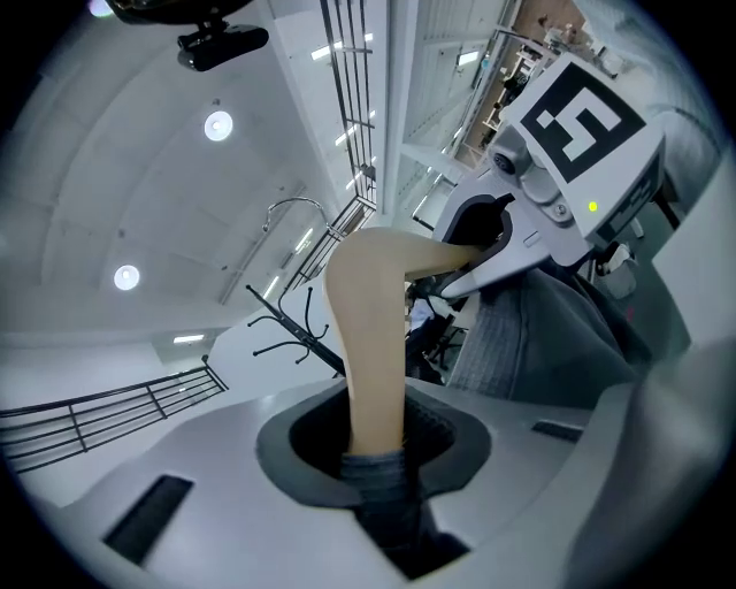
Is the spot at x=230, y=308 located more distant from the camera compared to the coat rack at x=297, y=331?

Yes

Please report the distance between the lens and the spot at x=453, y=350. I need it in metres.

2.37 metres

Would you say the spot at x=265, y=329 is behind the spot at x=312, y=185, depth-wise, from the camera's view?

No

